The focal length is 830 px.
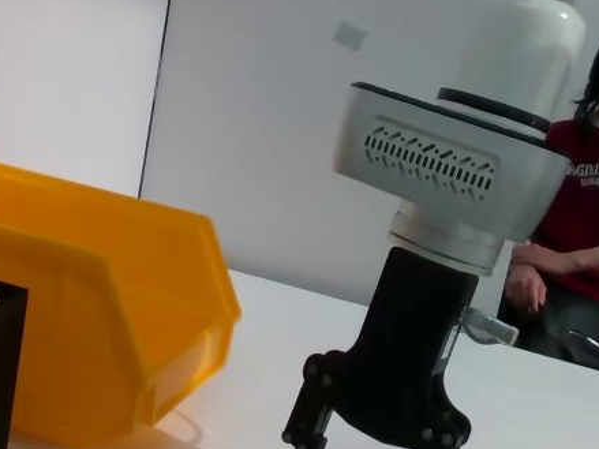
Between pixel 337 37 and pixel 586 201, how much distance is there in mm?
1627

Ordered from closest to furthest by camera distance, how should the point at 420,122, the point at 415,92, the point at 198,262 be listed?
the point at 420,122 < the point at 198,262 < the point at 415,92

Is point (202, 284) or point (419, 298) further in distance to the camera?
point (202, 284)

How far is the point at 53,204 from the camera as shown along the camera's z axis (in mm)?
594

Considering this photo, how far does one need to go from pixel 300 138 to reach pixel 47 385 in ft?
1.53

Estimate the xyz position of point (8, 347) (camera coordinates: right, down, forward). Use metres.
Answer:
(-0.137, 0.058, 0.393)

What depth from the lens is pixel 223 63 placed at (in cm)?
87.4

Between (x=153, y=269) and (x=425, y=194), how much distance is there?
9.68 inches

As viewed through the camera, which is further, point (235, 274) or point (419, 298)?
point (235, 274)

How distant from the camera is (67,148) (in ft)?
2.43

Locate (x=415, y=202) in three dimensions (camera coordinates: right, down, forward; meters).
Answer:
(0.056, -0.011, 0.406)

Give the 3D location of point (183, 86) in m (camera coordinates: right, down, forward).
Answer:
(-0.125, -0.149, 0.887)

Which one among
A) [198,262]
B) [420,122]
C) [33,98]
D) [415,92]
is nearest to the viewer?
[420,122]

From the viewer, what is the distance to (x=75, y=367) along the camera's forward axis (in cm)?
46.0

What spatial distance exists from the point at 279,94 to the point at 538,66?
1.594 feet

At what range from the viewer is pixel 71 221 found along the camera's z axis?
59.2 cm

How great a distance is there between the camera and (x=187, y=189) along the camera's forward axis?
90.9 cm

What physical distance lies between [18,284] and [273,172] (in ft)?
1.50

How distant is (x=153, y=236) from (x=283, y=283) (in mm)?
350

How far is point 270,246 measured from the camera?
0.91 metres

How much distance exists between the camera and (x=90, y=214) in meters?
0.59

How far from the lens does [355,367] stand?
43.1cm

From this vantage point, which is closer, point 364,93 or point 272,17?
point 364,93
